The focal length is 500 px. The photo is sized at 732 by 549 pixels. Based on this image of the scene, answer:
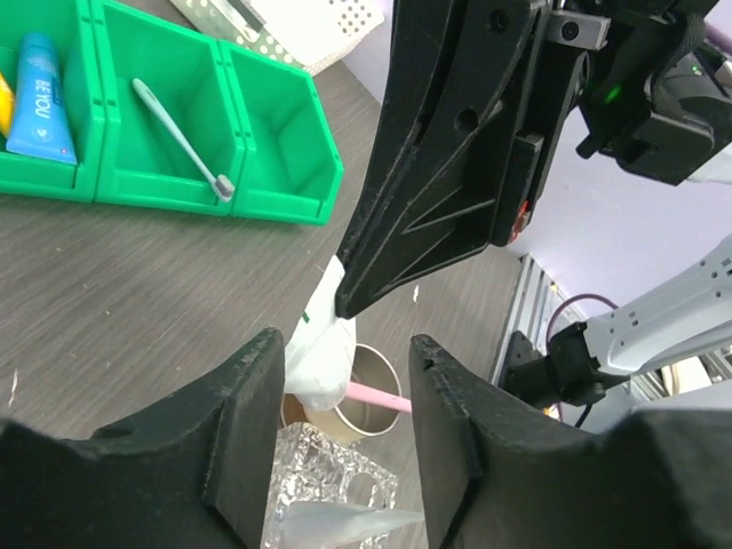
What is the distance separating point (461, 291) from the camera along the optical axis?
0.724m

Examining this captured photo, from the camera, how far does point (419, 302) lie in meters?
0.646

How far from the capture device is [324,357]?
180 mm

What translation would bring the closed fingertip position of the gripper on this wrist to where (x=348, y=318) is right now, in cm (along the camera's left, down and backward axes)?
(0.0, -0.3, -3.2)

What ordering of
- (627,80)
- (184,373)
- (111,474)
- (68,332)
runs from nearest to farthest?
(111,474), (627,80), (68,332), (184,373)

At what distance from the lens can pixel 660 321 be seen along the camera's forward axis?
507 mm

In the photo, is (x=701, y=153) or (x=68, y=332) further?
(x=68, y=332)

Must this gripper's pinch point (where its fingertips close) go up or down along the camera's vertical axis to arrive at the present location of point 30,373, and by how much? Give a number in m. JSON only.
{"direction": "down", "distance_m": 0.049}

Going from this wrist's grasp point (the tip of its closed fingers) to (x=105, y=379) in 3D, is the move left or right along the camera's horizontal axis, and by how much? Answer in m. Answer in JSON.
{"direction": "left", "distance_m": 0.187}

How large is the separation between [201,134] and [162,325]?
0.655ft

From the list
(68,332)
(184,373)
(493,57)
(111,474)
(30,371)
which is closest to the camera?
(111,474)

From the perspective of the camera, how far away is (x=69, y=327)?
0.359m

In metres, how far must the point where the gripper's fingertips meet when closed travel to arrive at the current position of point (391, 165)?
0.069

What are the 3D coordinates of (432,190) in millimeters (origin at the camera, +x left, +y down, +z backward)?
(-25, -31, -186)

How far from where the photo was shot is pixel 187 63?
1.627 feet

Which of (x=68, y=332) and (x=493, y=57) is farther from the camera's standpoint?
(x=68, y=332)

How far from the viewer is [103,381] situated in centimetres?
35.8

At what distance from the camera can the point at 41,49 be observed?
1.339 ft

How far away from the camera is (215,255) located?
1.555 feet

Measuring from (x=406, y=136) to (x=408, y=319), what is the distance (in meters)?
0.451

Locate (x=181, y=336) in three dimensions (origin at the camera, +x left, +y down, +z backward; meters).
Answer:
(0.157, 0.053, -0.413)

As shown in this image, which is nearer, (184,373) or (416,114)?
(416,114)

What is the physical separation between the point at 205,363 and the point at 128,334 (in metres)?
0.066

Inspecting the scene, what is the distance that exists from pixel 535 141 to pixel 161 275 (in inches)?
13.50

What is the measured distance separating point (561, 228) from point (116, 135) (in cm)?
72.2

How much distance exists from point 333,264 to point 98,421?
0.269 m

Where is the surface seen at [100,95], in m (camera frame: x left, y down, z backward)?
(0.205, -0.138, -0.372)
